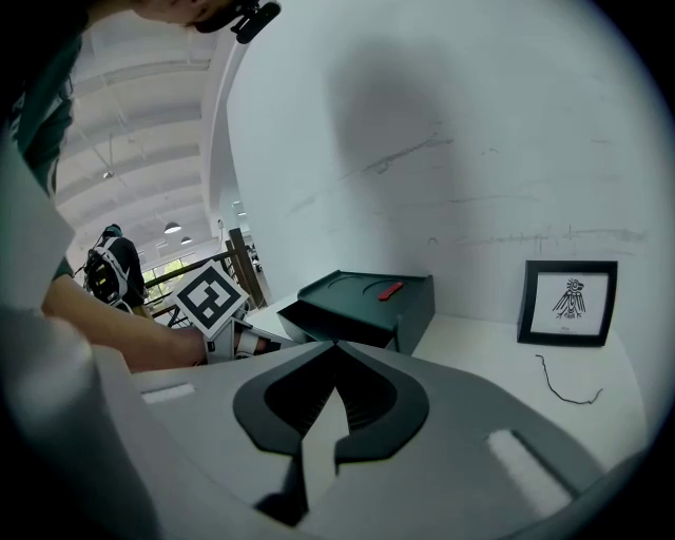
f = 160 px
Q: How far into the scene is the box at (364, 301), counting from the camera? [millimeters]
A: Around 260 mm.
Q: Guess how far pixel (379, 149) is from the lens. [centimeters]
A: It's about 23.7 cm away.
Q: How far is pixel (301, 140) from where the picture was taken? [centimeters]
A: Maybe 35.5 cm.
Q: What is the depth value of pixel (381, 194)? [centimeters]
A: About 26.9 cm.
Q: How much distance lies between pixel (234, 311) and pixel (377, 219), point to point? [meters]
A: Somewhere around 0.272 m.
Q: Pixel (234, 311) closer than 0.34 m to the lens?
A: Yes
